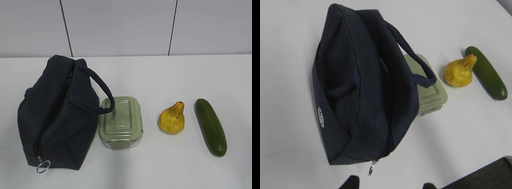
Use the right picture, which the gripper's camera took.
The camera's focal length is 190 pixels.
### is the spot at pixel (428, 15) nearer to camera compared to the spot at pixel (301, 15)
No.

### is the spot at pixel (321, 182) nearer to camera compared to the spot at pixel (318, 37)
Yes.

### is the spot at pixel (432, 62) nearer to camera compared to the spot at pixel (299, 173)
No.

### How far is the spot at pixel (449, 157) from where the picture was taken?
About 0.410 meters.

### Any idea how far the spot at pixel (432, 62) is from the spot at pixel (449, 157)?
About 0.252 meters.

